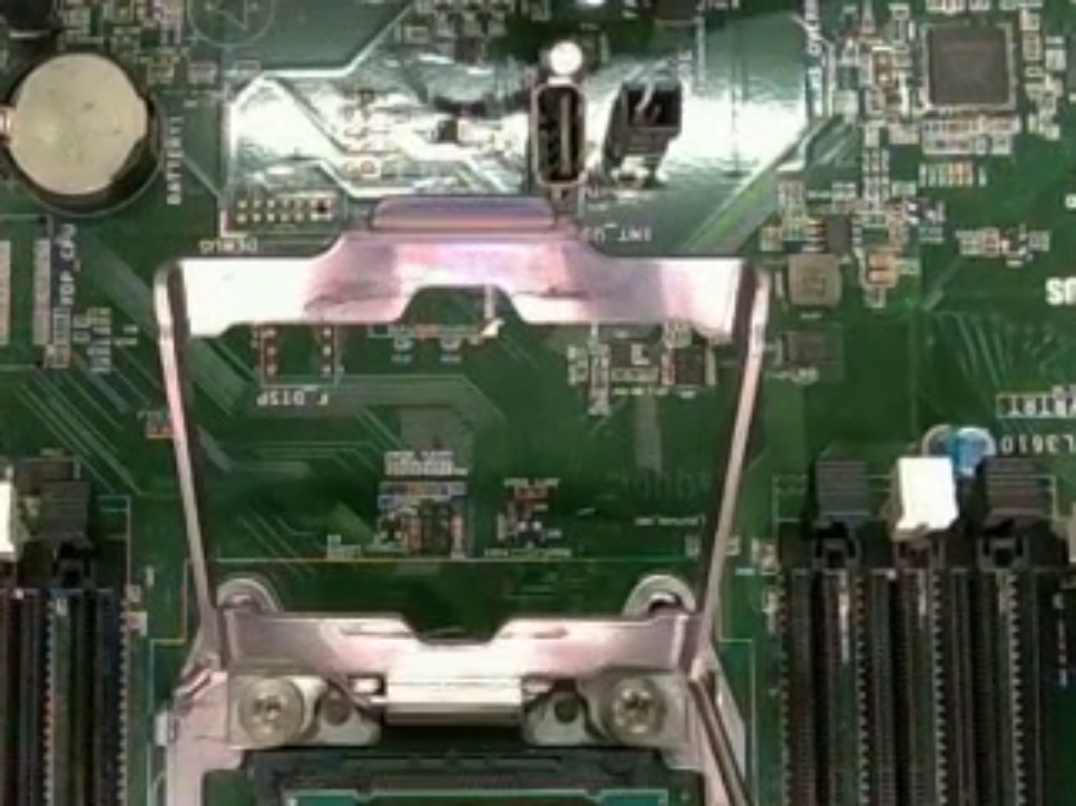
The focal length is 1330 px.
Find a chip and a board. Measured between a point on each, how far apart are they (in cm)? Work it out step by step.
Chip: pixel (970, 55), depth ~ 18.1 cm
Board: pixel (1020, 265), depth ~ 17.8 cm
Gap in the image plane ~ 3.0 cm
Depth gap = 18.1 - 17.8 = 0.3 cm
Total distance = sqrt(gap in the image plane**2 + depth gap**2) = sqrt(3.0**2 + 0.3**2) = 3.0 cm
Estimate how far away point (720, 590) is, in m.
0.175
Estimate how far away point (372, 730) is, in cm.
16.8
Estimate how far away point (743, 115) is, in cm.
18.2
